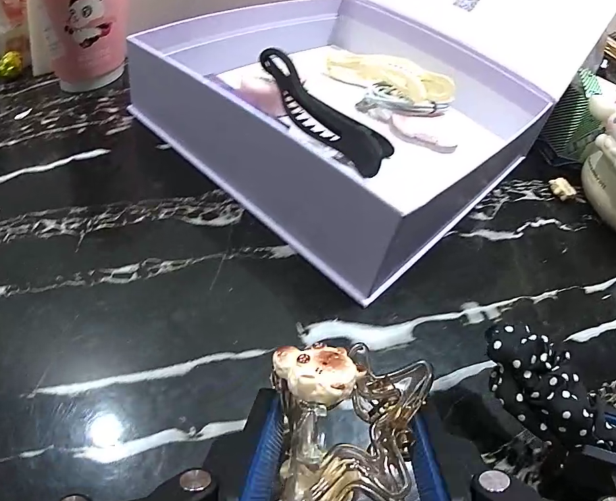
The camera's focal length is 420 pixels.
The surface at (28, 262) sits 18 cm from the camera.
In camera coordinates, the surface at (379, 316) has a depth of 19 cm.
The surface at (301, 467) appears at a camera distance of 9 cm.
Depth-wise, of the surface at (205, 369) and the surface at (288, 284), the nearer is the surface at (205, 369).
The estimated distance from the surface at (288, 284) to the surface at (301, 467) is 11 cm.
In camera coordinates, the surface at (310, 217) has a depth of 19 cm.
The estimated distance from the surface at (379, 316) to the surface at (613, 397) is 15 cm.
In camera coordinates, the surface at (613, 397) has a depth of 17 cm.
